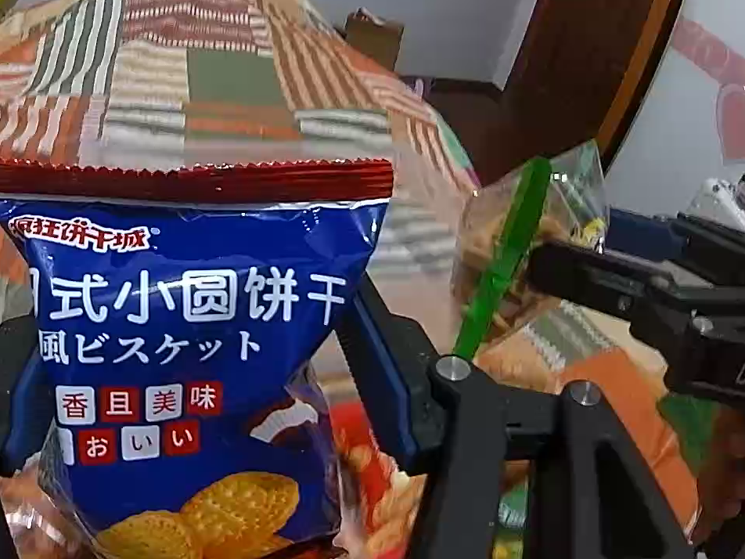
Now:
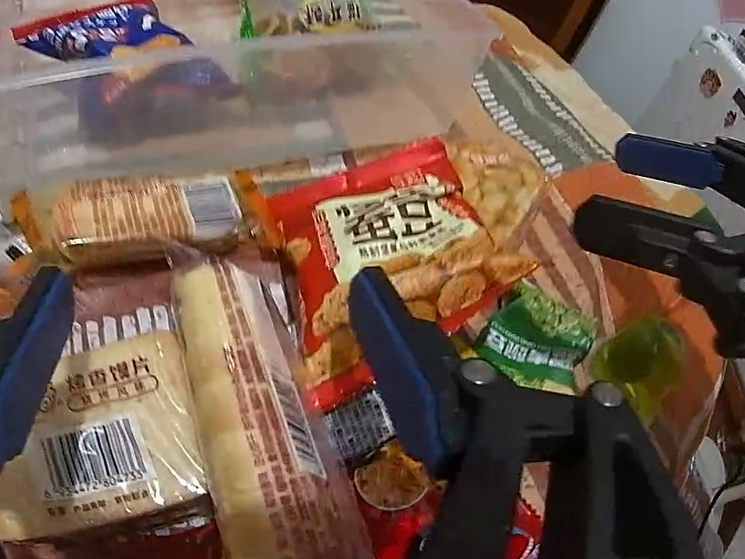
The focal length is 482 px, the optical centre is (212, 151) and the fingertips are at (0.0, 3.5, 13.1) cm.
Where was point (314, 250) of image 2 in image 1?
[374, 460]
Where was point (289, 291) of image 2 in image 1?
[351, 483]
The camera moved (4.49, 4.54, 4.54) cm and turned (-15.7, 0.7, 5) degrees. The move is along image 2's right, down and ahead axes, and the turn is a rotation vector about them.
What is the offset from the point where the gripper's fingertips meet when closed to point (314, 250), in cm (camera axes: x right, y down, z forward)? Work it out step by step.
In image 1: (374, 460)
Lens distortion: too large to triangulate
Depth ≈ 16.2 cm
Right of the camera ≈ 3.5 cm
Down from the camera ≈ 3.5 cm
From the fingertips = (right, down, depth) − fingertips = (3.5, 3.5, 16.2) − (0.0, 3.5, 13.1) = (3.5, 0.0, 3.1) cm
Between the fingers? no
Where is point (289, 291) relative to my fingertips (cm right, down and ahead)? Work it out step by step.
In image 1: (351, 483)
Lens distortion: too large to triangulate
Depth ≈ 17.8 cm
Right of the camera ≈ 2.9 cm
Down from the camera ≈ 5.4 cm
From the fingertips = (right, down, depth) − fingertips = (2.9, 5.4, 17.8) − (0.0, 3.5, 13.1) = (2.9, 1.9, 4.7) cm
Between the fingers? no
